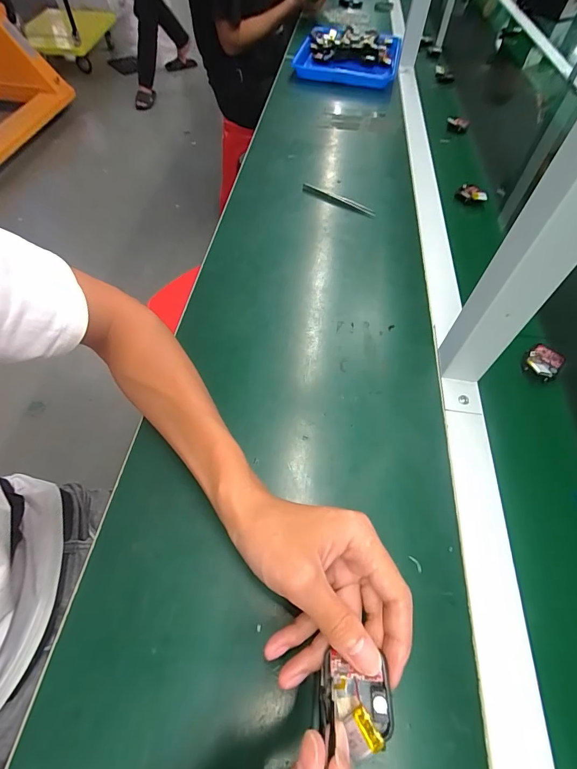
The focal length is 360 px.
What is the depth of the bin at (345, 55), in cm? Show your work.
Edge pixels: (295, 54), (397, 67)
Actual size ≈ 26.7 cm
Size in the image = √((397 - 295)² + (67 - 54)²) = 103 px
Depth = focal length · actual size / size in the image = 360 · 26.7 / 103 = 93.3 cm
